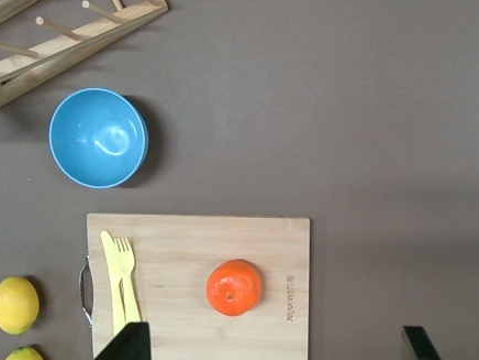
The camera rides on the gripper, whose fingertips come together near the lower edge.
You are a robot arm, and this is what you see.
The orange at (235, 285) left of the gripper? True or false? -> true
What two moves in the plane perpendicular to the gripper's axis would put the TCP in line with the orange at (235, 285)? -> Shift 3 inches left and 4 inches down.
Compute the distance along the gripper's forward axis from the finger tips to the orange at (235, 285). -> Still 16 inches.
